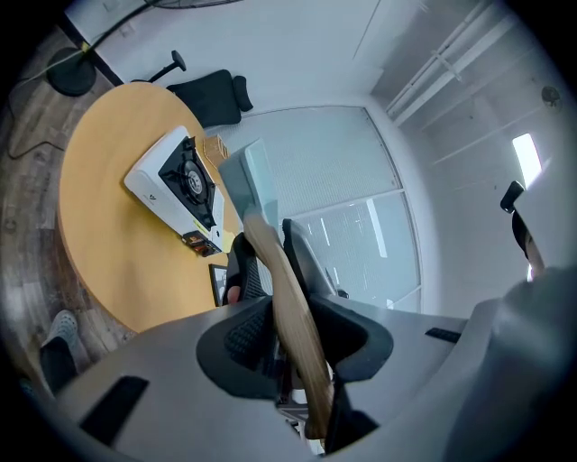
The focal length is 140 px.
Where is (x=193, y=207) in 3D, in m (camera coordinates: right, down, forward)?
(-0.239, -0.057, 0.294)

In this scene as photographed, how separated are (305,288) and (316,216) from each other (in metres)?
0.996

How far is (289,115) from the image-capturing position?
1.106 m

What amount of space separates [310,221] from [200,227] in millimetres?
842

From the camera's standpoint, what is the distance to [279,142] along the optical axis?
3.520ft

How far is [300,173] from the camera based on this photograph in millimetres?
1071

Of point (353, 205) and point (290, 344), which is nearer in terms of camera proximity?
point (290, 344)

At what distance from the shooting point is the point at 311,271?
0.103 metres

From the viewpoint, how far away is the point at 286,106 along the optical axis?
108.4cm

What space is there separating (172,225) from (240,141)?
1.106 meters

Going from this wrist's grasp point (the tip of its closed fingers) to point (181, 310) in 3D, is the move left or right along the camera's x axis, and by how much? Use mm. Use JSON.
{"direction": "left", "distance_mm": 261}

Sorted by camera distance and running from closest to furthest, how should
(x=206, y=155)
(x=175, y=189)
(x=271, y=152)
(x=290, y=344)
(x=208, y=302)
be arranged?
(x=290, y=344), (x=175, y=189), (x=208, y=302), (x=206, y=155), (x=271, y=152)

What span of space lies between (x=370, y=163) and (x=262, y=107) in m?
1.190

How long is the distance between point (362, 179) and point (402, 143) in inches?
33.63

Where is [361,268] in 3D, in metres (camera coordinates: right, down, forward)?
(0.610, 0.330, 1.063)

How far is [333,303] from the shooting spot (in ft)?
0.268

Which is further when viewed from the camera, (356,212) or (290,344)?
(356,212)

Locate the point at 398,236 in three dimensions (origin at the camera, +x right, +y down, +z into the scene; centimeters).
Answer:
(104.1, 6.7, 110.6)

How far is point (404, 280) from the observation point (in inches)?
42.64

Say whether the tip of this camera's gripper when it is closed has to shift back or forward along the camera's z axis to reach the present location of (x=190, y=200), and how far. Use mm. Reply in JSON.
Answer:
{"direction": "forward", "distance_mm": 176}

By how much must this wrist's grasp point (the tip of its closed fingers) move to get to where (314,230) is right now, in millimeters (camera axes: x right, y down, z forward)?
(184, -49, 943)

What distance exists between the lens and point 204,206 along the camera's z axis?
0.346 metres

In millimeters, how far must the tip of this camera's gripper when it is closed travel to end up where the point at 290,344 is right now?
42

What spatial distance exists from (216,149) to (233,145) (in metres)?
0.584

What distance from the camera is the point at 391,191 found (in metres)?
1.133

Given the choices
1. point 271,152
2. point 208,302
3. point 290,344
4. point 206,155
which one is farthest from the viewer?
point 271,152

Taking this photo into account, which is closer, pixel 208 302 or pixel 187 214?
pixel 187 214
